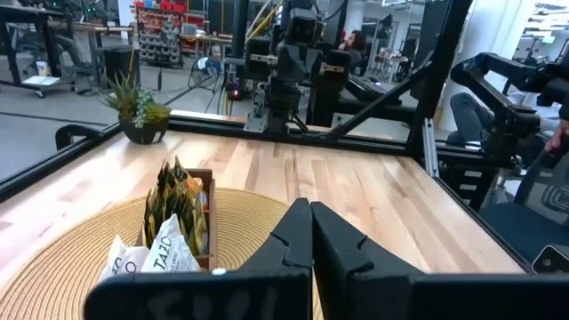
what depth is the spot at 313,148 at
A. 36.9 centimeters B. 72.9 centimeters

B.

Which of the two, the spot at 49,29 or the spot at 461,170, is further from the camera?
A. the spot at 461,170 B. the spot at 49,29

B.

How far is the spot at 420,125 from me, looking through this camera?
A. 72.1 centimeters B. 108.4 centimeters C. 48.0 centimeters

A.

what depth is the spot at 191,192 at
A. 65.2 centimeters B. 34.6 centimeters

B.

